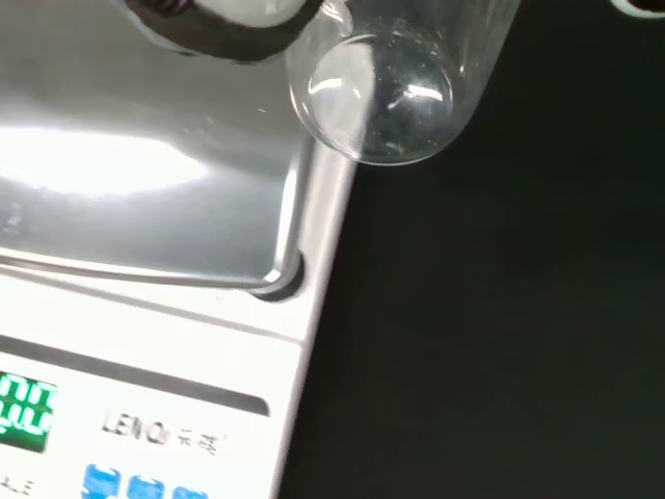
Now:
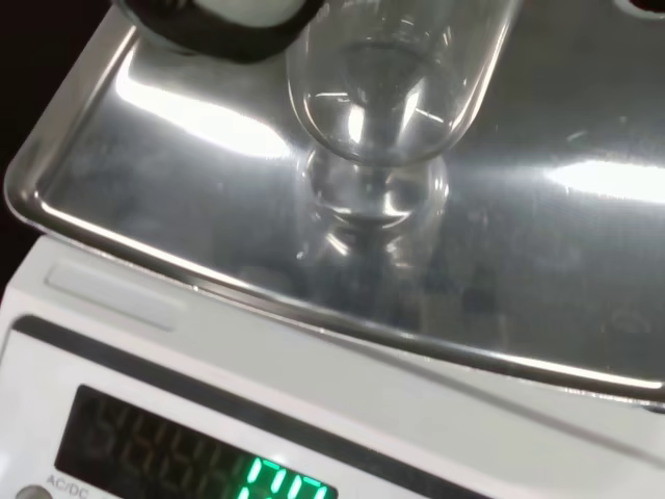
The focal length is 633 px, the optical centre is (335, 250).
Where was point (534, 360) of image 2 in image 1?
[178, 273]
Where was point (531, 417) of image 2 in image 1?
[197, 318]
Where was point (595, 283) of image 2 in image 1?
[227, 219]
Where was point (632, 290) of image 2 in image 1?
[252, 222]
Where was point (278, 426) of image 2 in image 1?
[7, 347]
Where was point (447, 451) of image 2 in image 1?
[134, 348]
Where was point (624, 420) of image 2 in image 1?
[263, 313]
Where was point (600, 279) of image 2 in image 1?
[231, 216]
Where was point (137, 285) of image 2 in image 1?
out of view
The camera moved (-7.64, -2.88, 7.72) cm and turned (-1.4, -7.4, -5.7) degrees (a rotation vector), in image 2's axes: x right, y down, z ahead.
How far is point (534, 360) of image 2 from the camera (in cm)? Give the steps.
In image 1: (178, 273)
Lens distortion: small
Without the rotation = (178, 273) rotated by (1.4, 7.4, 5.7) degrees = (262, 246)
Parallax in x = 262 - 534 = -272 px
Pixels from centre = 262 - 335 = -73 px
Depth = (focal length * move right - pixels from centre * move ahead) / parallax = (633 * (-7.64) - (-73) * 7.72) / (-272) = (-4836.12 - (-563.56)) / (-272) = -4272.56 / (-272) = 15.7 cm
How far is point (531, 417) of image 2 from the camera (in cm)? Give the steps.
In image 1: (197, 318)
Lens distortion: small
Without the rotation = (197, 318) rotated by (1.4, 7.4, 5.7) degrees = (276, 291)
Parallax in x = 276 - 531 = -255 px
Pixels from centre = 276 - 335 = -59 px
Depth = (focal length * move right - pixels from centre * move ahead) / parallax = (633 * (-7.64) - (-59) * 7.72) / (-255) = (-4836.12 - (-455.48)) / (-255) = -4380.64 / (-255) = 17.2 cm
